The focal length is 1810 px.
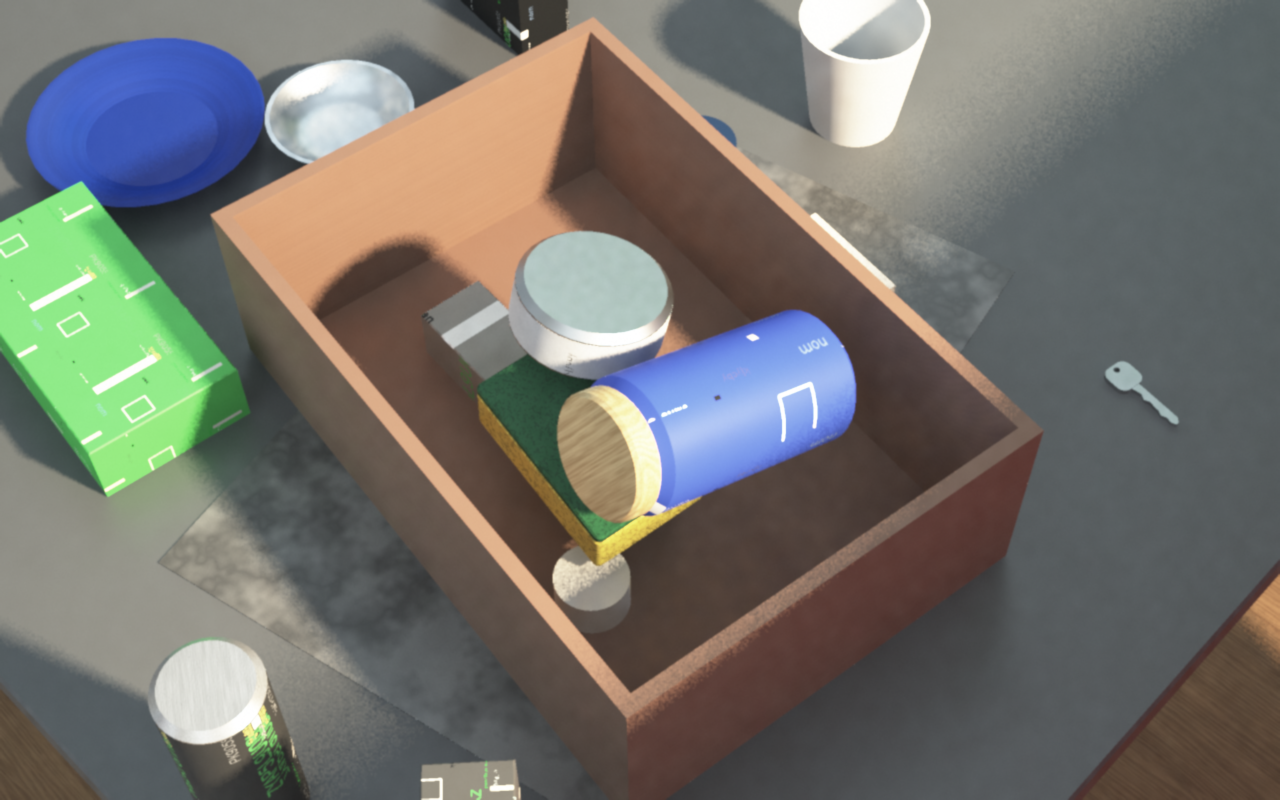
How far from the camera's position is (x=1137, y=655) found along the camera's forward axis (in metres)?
0.96

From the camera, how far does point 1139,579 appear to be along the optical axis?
99.0 centimetres

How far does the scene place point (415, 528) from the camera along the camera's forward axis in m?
0.96

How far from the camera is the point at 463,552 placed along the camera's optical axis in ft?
2.97

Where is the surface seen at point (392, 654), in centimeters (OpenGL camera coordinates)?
(-13.2, -13.6, -96.5)

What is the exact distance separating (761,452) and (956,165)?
0.36 m

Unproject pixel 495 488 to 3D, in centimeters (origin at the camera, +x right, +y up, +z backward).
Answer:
(-8.2, -5.0, -102.3)

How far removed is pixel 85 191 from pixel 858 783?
58.4cm

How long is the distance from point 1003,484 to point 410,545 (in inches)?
12.72

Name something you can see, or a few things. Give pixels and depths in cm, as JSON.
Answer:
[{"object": "key", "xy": [1132, 384], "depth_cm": 106.4}, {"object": "jar", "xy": [705, 416], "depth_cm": 87.1}]

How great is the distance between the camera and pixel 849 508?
1014 millimetres

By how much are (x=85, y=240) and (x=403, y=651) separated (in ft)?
1.08

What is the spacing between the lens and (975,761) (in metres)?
0.93

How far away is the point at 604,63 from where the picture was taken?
108.0 cm

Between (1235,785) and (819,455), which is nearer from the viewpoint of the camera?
(819,455)

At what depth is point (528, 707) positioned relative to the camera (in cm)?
94.6

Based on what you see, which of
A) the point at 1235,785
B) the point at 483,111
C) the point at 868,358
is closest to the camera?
the point at 868,358

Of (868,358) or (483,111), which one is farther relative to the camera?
(483,111)
